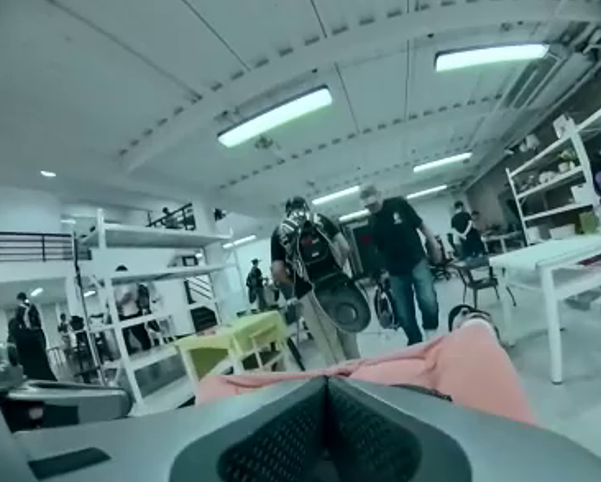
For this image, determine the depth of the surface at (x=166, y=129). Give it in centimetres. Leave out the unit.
247.5

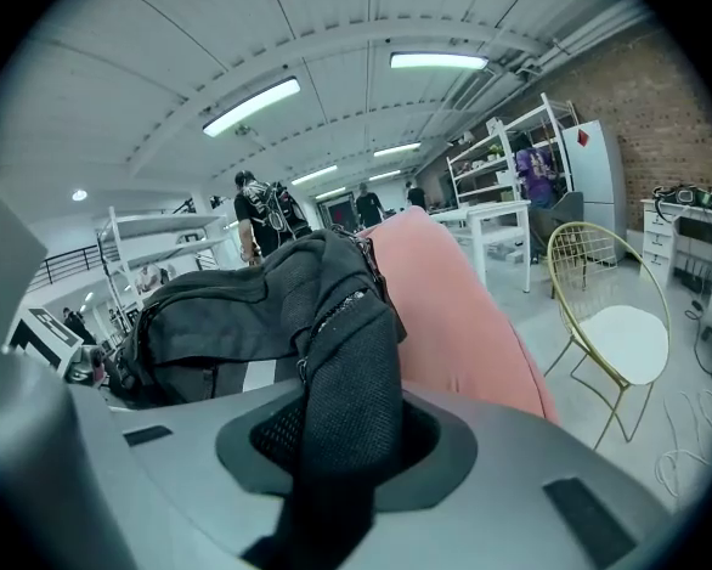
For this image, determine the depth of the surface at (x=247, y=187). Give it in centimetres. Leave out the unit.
128.8

